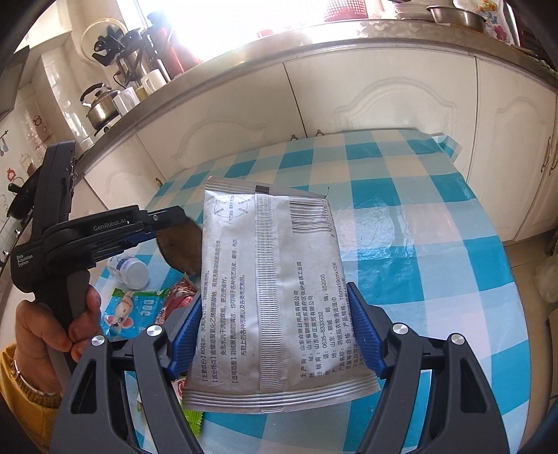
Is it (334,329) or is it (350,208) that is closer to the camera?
(334,329)

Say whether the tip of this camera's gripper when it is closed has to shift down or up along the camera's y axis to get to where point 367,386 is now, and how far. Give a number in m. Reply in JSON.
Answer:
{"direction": "down", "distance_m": 0.038}

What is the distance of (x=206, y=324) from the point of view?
8.6 cm

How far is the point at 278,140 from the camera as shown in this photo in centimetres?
42.1

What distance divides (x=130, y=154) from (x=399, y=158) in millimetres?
644

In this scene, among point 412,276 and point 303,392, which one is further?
point 412,276

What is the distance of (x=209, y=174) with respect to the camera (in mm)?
417

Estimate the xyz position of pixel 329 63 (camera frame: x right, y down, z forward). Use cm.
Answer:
(8.5, -29.3, 28.4)

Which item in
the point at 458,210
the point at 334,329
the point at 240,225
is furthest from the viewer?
the point at 458,210

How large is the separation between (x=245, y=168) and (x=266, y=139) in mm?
94

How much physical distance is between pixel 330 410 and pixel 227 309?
0.101 meters

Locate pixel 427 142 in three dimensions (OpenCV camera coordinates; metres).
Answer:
(0.251, -0.152, 0.280)

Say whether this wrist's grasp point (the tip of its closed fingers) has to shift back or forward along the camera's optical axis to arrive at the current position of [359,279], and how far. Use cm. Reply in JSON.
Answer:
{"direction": "forward", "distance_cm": 3.9}

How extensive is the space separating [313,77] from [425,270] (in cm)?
35.3

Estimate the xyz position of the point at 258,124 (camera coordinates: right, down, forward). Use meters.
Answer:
(-0.045, -0.216, 0.398)

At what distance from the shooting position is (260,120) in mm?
390

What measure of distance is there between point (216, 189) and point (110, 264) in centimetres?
23.2

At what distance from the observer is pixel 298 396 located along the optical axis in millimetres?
75

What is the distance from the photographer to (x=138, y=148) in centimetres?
45.7

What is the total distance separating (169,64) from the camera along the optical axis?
0.553m

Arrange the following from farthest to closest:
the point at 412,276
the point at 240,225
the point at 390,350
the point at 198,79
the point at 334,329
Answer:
the point at 198,79, the point at 412,276, the point at 240,225, the point at 334,329, the point at 390,350

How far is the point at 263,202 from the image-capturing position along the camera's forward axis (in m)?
0.133

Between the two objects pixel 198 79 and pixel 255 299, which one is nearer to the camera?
pixel 255 299

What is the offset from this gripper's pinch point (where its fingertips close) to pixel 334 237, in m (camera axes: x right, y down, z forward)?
(0.033, -0.033, 0.002)

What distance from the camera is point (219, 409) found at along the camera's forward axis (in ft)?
0.215

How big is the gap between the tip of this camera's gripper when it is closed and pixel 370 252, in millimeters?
98
